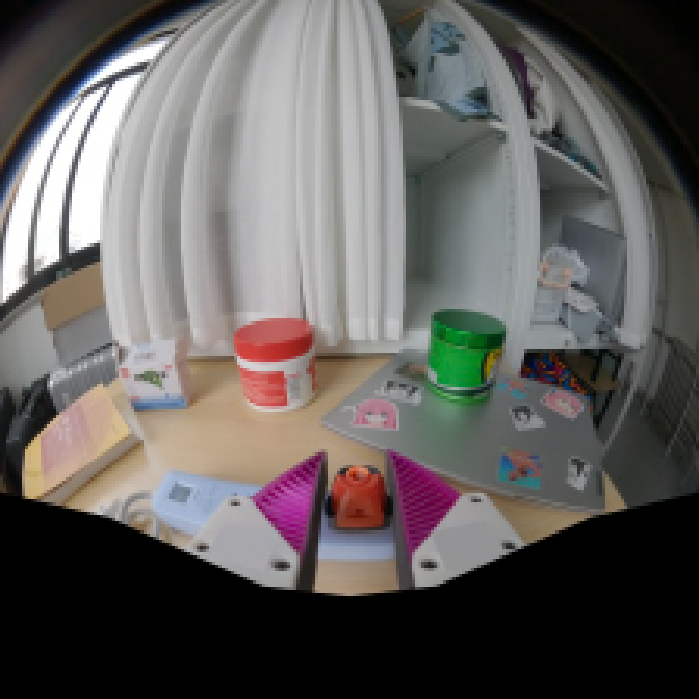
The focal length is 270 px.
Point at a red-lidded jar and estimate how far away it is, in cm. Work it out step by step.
Position in the image: (279, 354)
Endpoints: (239, 367), (314, 362)
Apparent span = sqrt((314 - 239)^2 + (367 - 362)^2) = 75 px
Physical span: about 8.5 cm
Depth = focal length * physical span / apparent span = 270 * 8.5 / 75 = 30.6 cm
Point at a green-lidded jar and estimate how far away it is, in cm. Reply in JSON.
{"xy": [463, 344], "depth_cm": 26.7}
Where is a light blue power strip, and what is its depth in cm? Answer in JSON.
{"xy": [182, 500], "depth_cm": 14.8}
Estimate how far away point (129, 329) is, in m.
0.30
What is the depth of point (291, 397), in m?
0.30
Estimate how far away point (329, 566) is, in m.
0.14
